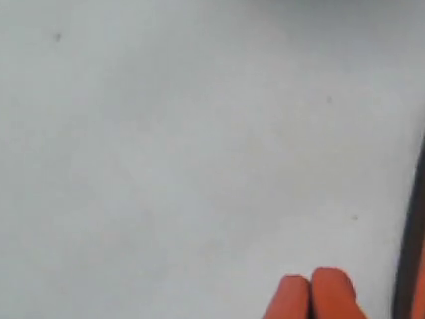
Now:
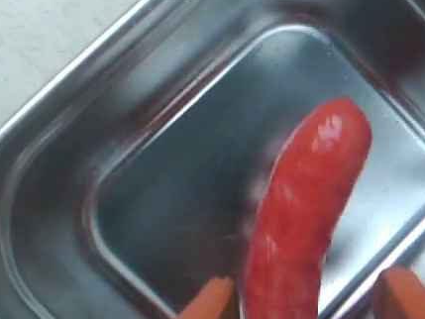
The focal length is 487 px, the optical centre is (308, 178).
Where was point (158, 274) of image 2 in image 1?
out of view
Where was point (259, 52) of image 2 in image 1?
out of view
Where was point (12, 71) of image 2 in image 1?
out of view
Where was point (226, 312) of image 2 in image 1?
on the gripper
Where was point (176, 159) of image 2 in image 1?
out of view
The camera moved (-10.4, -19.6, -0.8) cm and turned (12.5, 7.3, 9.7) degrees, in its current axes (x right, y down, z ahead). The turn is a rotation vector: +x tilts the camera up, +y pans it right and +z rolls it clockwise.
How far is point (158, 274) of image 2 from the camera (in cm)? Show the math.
Same point in image 1: out of view, so can't triangulate
Estimated depth ≈ 18.0 cm
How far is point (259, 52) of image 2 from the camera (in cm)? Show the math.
Same point in image 1: out of view, so can't triangulate
Estimated depth ≈ 18.6 cm
